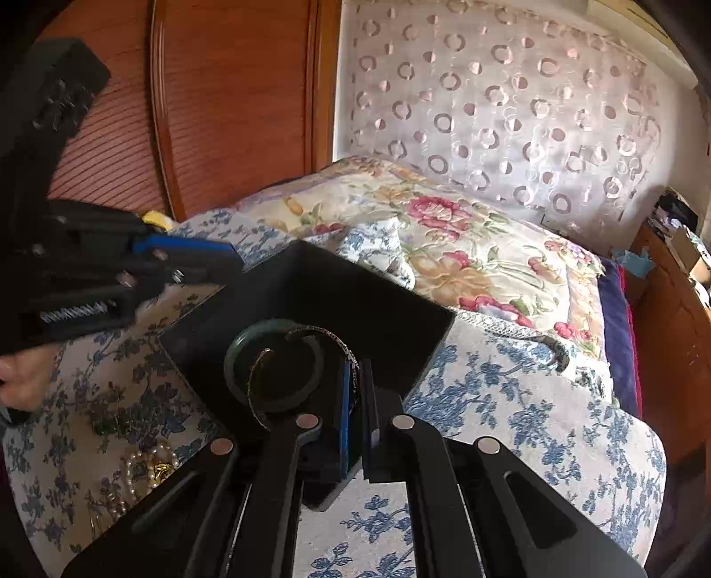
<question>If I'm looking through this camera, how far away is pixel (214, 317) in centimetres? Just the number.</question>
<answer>15.9</answer>
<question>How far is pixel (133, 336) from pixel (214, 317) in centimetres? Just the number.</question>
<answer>12.1</answer>
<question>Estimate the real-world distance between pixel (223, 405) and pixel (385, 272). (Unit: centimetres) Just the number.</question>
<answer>51.4</answer>
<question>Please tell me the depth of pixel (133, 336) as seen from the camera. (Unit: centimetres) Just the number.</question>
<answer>19.1</answer>
